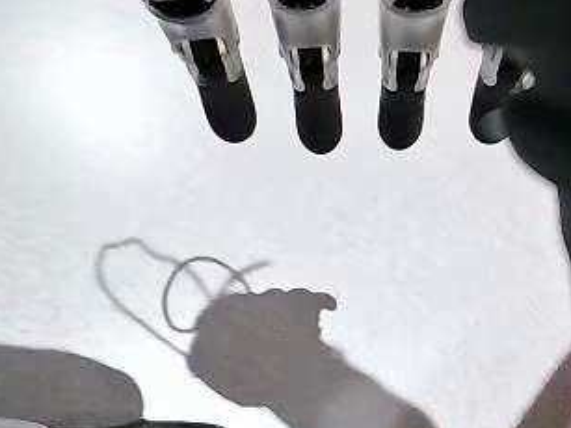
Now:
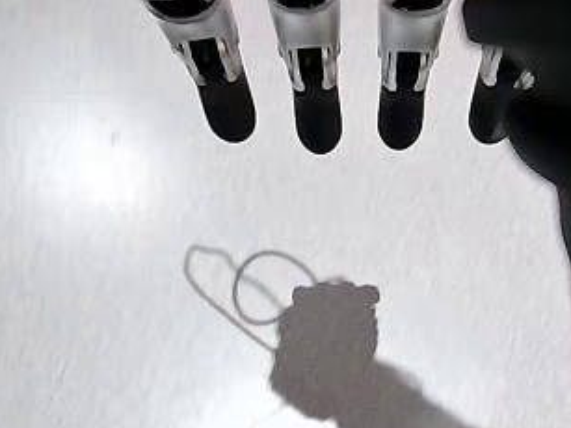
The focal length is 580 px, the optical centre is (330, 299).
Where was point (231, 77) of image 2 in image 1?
on the gripper
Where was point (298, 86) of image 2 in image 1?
on the gripper
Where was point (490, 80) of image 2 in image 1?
on the gripper
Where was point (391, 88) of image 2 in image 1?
on the gripper
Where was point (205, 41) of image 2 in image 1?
on the gripper
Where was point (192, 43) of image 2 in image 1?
on the gripper
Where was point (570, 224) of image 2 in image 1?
on the gripper
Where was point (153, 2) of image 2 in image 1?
on the gripper
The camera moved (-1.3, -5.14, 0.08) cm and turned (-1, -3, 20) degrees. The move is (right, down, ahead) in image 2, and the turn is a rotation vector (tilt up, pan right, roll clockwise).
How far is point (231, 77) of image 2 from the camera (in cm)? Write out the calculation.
Same point in image 1: it moves with the camera, so can't triangulate
Depth by eye ~ 15.0 cm
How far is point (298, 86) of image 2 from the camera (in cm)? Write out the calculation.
Same point in image 1: it moves with the camera, so can't triangulate
Depth by eye ~ 17.2 cm
